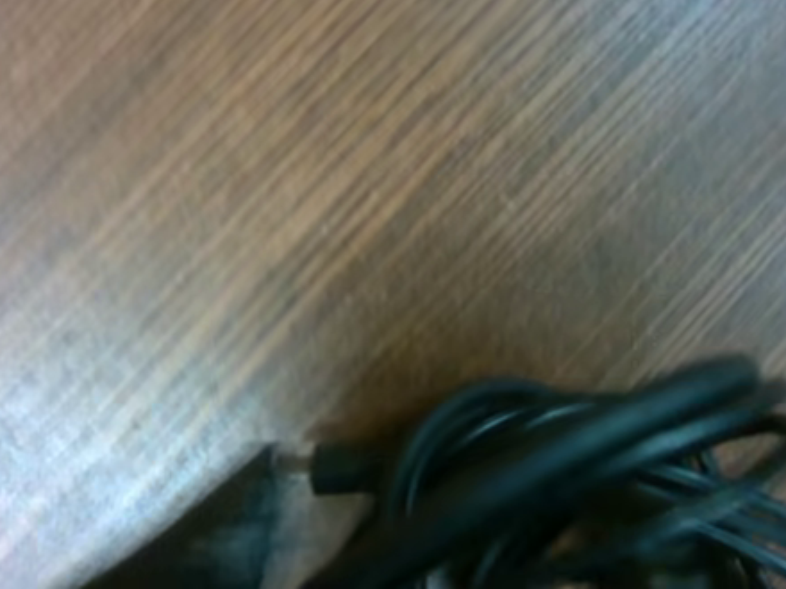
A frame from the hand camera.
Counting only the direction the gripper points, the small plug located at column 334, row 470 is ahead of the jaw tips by 1.5 centimetres.
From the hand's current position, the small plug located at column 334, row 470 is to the left.
